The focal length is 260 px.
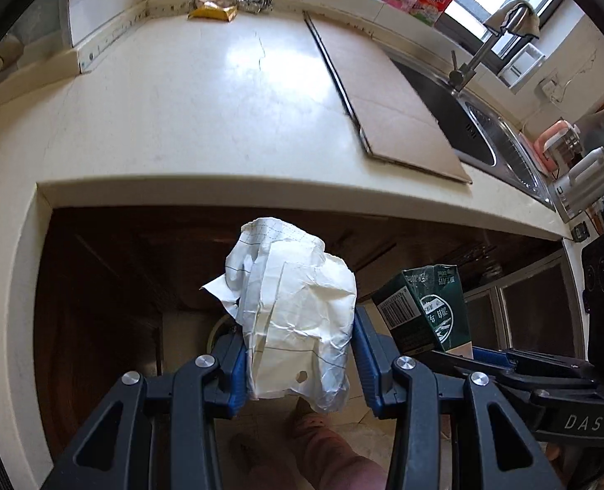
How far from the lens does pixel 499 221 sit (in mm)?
309

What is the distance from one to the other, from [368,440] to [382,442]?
0.068m

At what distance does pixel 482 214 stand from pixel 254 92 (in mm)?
319

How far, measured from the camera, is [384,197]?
23.2 centimetres

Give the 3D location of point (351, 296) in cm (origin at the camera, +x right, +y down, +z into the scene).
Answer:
(2.1, 2.2, 10.6)

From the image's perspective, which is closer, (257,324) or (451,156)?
(257,324)

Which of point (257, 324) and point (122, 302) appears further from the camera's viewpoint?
point (122, 302)

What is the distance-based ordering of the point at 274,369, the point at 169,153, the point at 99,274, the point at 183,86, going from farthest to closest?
1. the point at 99,274
2. the point at 183,86
3. the point at 169,153
4. the point at 274,369

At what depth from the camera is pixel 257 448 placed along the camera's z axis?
634 millimetres

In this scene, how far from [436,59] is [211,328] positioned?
112.2 centimetres

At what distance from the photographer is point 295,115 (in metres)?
0.227

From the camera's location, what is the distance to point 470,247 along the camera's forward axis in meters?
0.463

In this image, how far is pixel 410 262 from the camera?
20.12 inches

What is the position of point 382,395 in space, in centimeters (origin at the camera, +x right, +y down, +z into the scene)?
(2.4, 4.5, 6.4)

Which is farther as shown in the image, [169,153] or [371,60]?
[371,60]

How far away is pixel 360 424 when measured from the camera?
2.579 feet

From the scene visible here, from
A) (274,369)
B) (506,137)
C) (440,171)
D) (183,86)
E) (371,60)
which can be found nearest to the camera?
(274,369)

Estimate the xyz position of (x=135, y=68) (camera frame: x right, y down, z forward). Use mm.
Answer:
(-197, -211, 201)

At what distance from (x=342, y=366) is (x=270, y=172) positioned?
0.479 ft

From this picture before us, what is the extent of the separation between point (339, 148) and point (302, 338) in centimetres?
18.6

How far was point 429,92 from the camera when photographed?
548 millimetres

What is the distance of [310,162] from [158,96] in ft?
0.542

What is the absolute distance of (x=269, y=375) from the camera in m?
0.086
